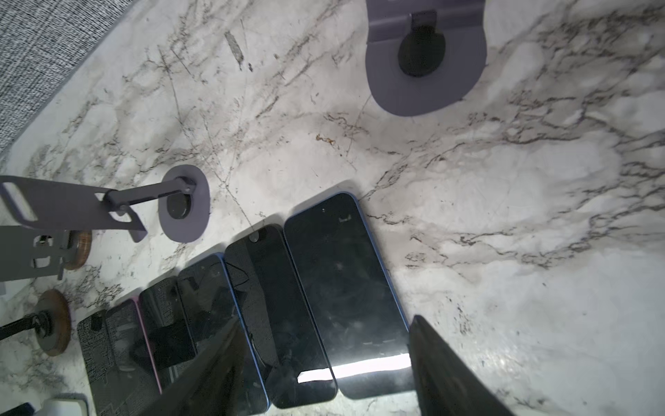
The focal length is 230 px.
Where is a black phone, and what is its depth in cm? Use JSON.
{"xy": [356, 312], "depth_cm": 18.1}
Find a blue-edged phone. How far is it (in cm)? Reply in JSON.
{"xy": [211, 304], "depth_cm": 23.6}
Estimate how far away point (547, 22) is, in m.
0.15
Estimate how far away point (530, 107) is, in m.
0.15
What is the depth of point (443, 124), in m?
0.17
